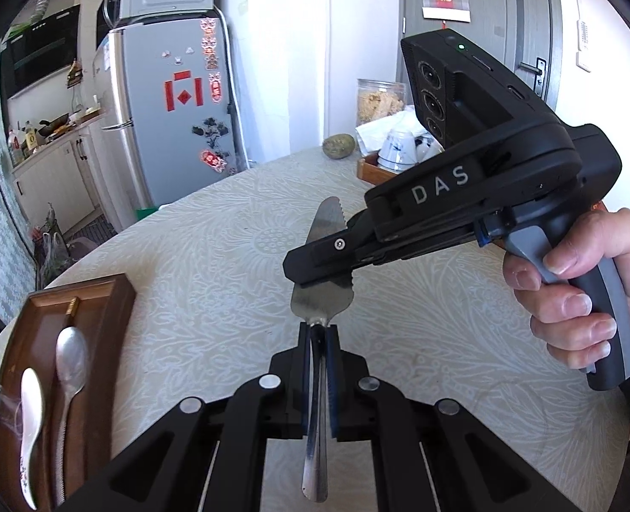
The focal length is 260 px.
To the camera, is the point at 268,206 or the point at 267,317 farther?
the point at 268,206

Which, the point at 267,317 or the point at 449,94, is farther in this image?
the point at 267,317

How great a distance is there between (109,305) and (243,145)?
2.860 ft

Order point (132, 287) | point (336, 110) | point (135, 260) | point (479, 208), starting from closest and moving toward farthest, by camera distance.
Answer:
point (479, 208)
point (132, 287)
point (135, 260)
point (336, 110)

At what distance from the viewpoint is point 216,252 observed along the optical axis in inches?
10.12

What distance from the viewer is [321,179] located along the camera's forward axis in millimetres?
383

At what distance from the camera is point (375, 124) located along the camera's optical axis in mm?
395

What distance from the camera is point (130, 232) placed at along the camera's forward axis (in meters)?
0.29

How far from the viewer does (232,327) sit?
188 mm

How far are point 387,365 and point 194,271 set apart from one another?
0.19 metres

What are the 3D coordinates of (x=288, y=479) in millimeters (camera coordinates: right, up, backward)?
(-16, -125, -106)

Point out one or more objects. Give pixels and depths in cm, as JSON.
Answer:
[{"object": "dark wooden tray", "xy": [116, 289], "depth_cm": 17.9}, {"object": "serrated steel cake server", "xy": [323, 300], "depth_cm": 14.2}]

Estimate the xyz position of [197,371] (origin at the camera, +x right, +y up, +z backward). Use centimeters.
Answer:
(-8.3, -8.1, -15.8)

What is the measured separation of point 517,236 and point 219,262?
0.24 m

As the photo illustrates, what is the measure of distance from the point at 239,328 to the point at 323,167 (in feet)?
1.05

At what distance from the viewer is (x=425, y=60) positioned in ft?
0.30

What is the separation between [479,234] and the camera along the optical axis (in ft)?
0.30

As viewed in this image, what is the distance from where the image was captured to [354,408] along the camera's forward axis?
0.07 m
